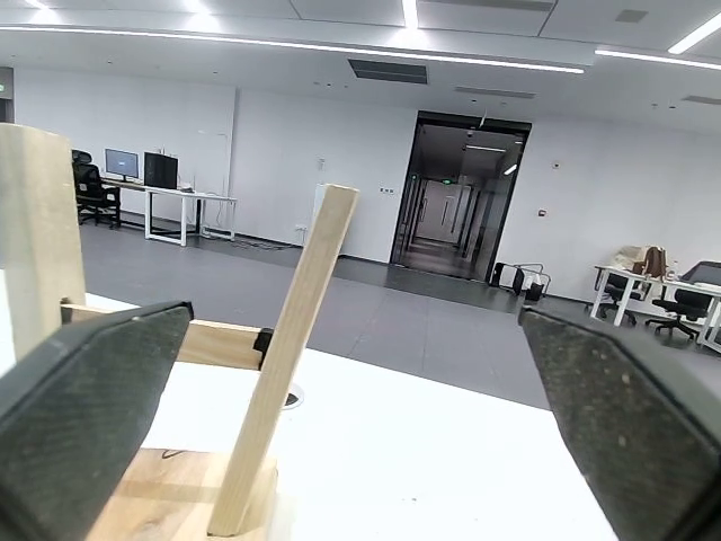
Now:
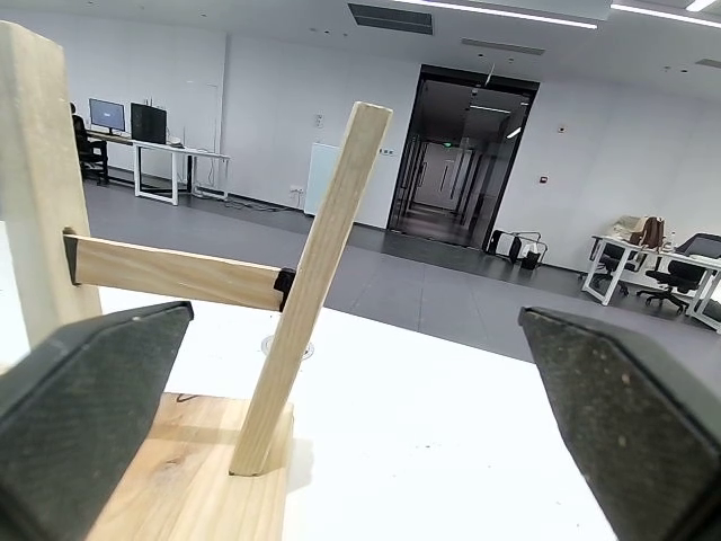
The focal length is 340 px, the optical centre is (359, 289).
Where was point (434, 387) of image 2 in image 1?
[424, 434]
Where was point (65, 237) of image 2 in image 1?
[62, 307]
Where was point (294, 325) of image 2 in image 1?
[271, 382]
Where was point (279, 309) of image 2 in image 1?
[258, 368]
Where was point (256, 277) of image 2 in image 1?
[236, 339]
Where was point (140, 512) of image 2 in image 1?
out of view
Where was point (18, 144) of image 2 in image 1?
[23, 229]
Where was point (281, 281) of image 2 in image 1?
[259, 341]
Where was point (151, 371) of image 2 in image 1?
on the gripper
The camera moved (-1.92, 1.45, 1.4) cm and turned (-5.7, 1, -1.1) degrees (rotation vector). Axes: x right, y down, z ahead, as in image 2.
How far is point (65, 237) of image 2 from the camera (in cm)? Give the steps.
In image 1: (62, 307)
Lens distortion: small
With the camera's turn undone = (62, 307) rotated by (5.7, -1, 1.1) degrees = (51, 267)
Disparity in y = 267 - 237 = 30 px
Pixels from centre = 267 - 289 = -22 px
Depth = (focal length * move down - pixels from centre * move ahead) / disparity = (340 * 1.45 - (-22) * 1.4) / 30 = (493 - (-30.8)) / 30 = 523.8 / 30 = 17.5 cm
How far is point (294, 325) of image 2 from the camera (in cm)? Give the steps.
In image 1: (271, 382)
Lens distortion: small
With the camera's turn undone = (271, 382) rotated by (5.7, -1, 1.1) degrees = (265, 345)
Disparity in x = 265 - 294 = -29 px
Pixels from centre = 265 - 359 = -94 px
Depth = (focal length * move right - pixels from centre * move ahead) / disparity = (340 * (-1.92) - (-94) * 1.4) / (-29) = (-652.8 - (-131.6)) / (-29) = -521.2 / (-29) = 18.0 cm
